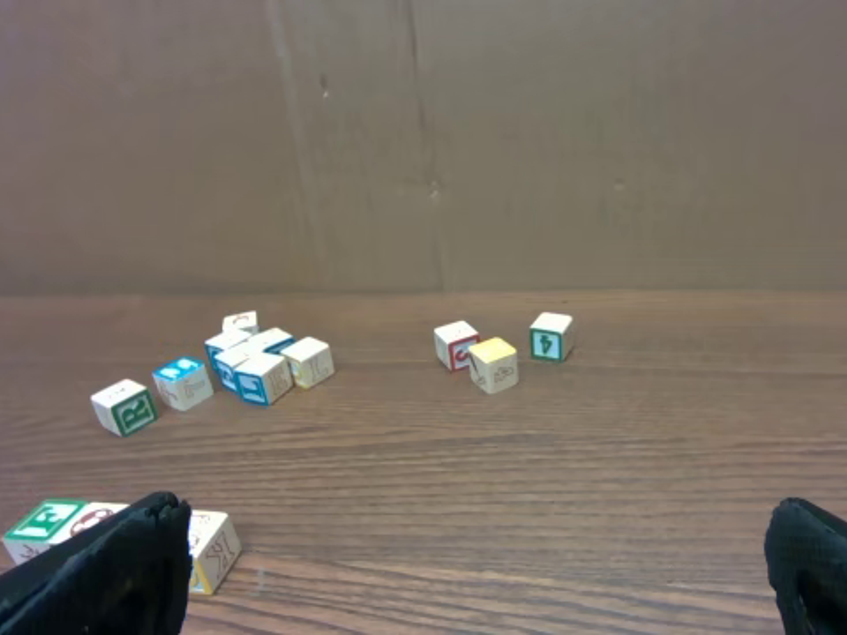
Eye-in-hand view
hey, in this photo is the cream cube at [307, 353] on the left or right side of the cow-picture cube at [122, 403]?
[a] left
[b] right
[b]

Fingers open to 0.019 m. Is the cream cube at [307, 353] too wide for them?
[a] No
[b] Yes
[b]

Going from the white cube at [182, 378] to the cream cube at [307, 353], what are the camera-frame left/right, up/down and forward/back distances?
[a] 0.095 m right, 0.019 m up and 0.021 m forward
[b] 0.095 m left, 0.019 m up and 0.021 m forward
[a]

